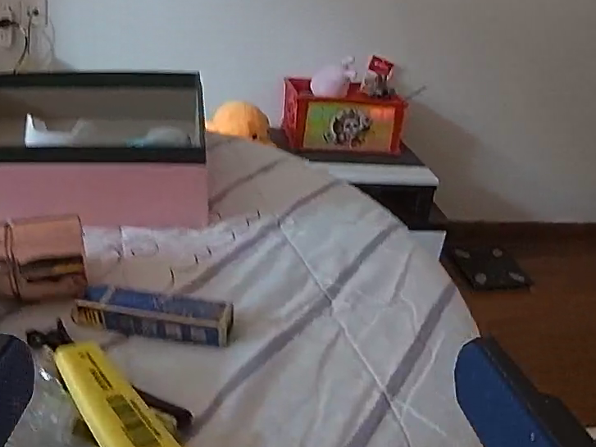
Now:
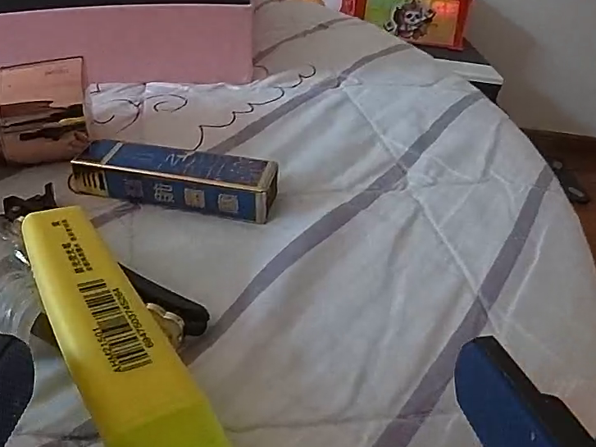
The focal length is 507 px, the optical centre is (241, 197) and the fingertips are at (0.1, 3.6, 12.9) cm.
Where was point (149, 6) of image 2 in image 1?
[123, 166]
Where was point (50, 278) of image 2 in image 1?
[85, 395]
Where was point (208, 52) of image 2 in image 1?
[172, 202]
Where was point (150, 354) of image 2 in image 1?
[159, 441]
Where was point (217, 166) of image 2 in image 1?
[189, 307]
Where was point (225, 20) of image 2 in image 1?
[186, 178]
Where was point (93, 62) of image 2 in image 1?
[83, 216]
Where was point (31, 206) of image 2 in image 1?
[51, 338]
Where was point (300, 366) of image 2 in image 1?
[258, 445]
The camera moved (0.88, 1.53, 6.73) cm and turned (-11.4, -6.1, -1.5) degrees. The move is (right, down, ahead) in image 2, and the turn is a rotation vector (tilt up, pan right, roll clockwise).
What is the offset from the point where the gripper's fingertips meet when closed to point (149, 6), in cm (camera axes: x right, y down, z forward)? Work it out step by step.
In image 1: (123, 166)
Lens distortion: too large to triangulate
Depth by eye ~ 25.3 cm
Right of the camera ~ -4.9 cm
Down from the camera ~ -10.1 cm
Offset = (right, down, depth) - fingertips = (-4.9, -10.1, 25.3) - (0.1, 3.6, 12.9) = (-5.0, -13.7, 12.4) cm
Between the fingers? no
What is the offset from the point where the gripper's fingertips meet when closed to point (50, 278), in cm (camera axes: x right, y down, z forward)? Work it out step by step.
In image 1: (85, 395)
Lens distortion: too large to triangulate
Depth by eye ~ 12.4 cm
Right of the camera ~ -5.0 cm
Down from the camera ~ 2.1 cm
Offset = (right, down, depth) - fingertips = (-5.0, 2.1, 12.4) - (0.1, 3.6, 12.9) = (-5.1, -1.5, -0.5) cm
Between the fingers? no
